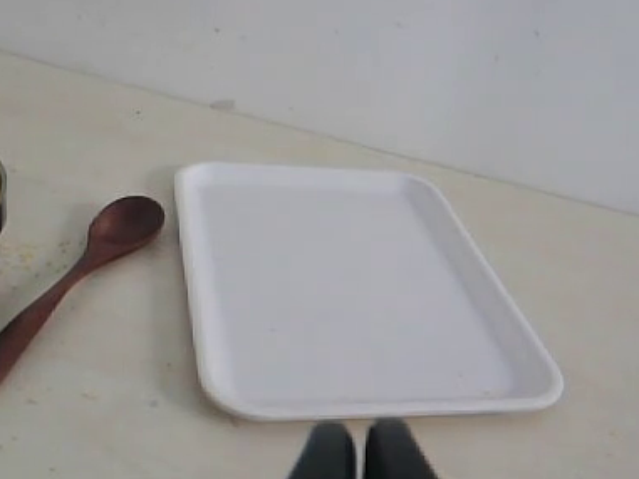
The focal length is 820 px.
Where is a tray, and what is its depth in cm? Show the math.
Location: (346, 298)
Opposite edges: (188, 294), (500, 282)
Size in the image = sqrt((500 - 188)^2 + (294 - 282)^2) = 312 px
Actual size: about 20.0 cm
Distance = focal length * actual size / size in the image = 820 * 20.0 / 312 = 52.6 cm
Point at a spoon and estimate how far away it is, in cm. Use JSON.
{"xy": [126, 226], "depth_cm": 50.0}
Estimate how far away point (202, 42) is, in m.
0.684
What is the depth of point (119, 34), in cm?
69.6
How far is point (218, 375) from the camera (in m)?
0.414
